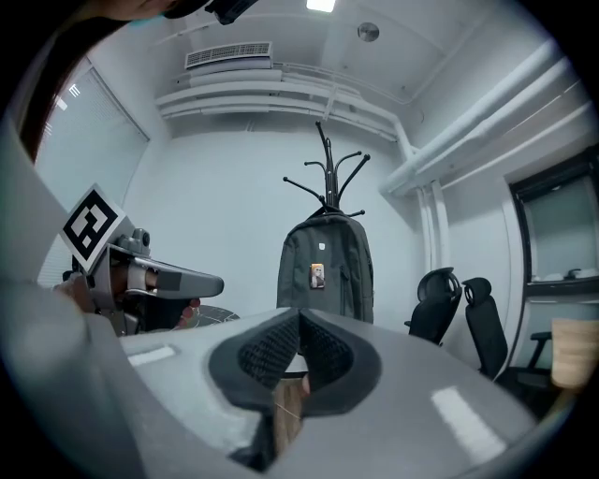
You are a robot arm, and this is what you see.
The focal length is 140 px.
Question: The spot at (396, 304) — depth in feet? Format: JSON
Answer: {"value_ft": 4.1}

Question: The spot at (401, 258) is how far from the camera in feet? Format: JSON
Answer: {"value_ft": 4.4}

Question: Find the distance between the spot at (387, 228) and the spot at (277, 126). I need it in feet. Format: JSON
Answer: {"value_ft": 5.7}

